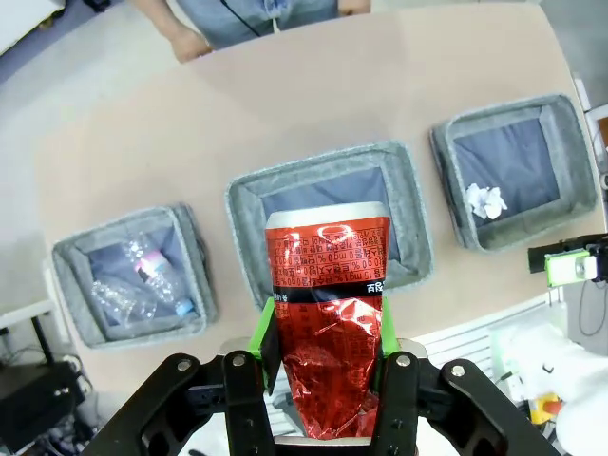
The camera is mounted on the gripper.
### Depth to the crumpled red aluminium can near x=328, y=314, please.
12.0cm.

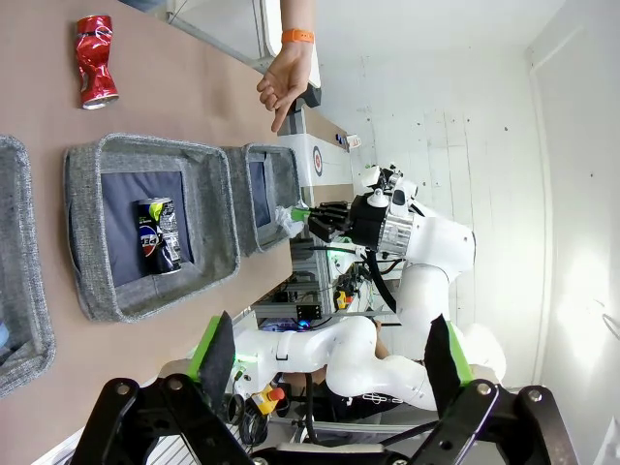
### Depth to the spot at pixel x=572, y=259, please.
243.1cm.

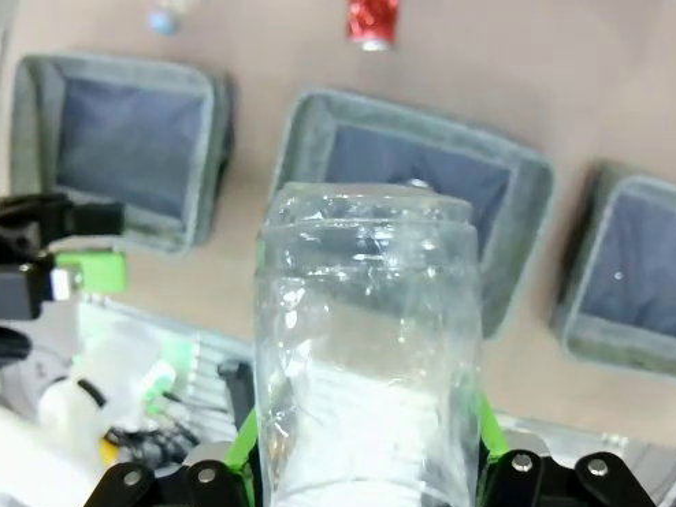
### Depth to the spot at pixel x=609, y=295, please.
57.6cm.

